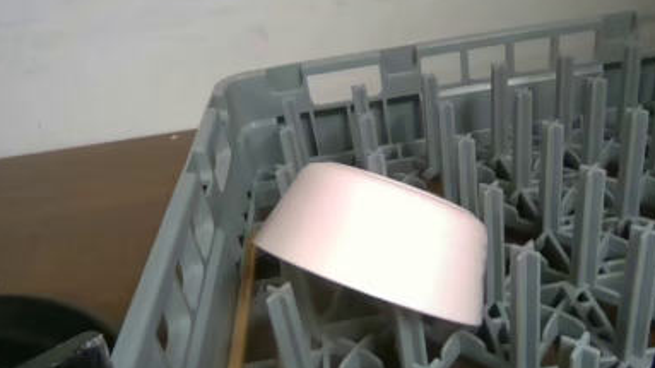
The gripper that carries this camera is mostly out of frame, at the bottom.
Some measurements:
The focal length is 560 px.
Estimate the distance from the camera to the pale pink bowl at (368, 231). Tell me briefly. Close to 9.3 inches.
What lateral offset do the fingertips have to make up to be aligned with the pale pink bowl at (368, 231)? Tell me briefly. It comes to 0.1 inches left.
